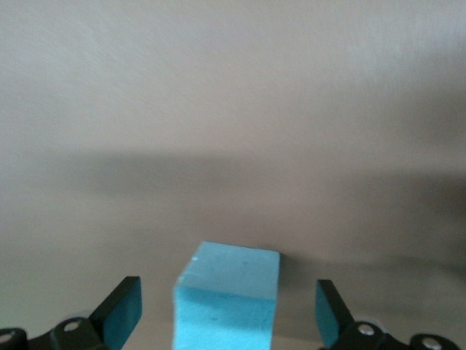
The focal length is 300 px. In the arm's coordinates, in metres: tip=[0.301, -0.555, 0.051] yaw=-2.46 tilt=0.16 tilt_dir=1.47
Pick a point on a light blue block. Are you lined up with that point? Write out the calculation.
Light blue block: pixel (227, 300)
Spot straight below the gripper: (232, 283)
Offset right in the image ≈ -0.002 m
Offset up in the image ≈ -0.005 m
Image right, in the arm's axes = (cos(yaw), sin(yaw)) = (cos(-2.46), sin(-2.46)) = (-0.777, -0.630)
Image up, in the arm's axes = (-sin(yaw), cos(yaw)) = (0.630, -0.777)
Move = offset right × image right + offset up × image up = -0.002 × (-0.777, -0.630) + (-0.005) × (0.630, -0.777) = (-0.002, 0.005) m
New position = tip + move = (0.301, -0.555) + (-0.002, 0.005) = (0.299, -0.550) m
Length of the move = √((-0.002)² + 0.005²) = 0.005 m
Lined up (within 0.02 m)? 0.005 < 0.02, so yes
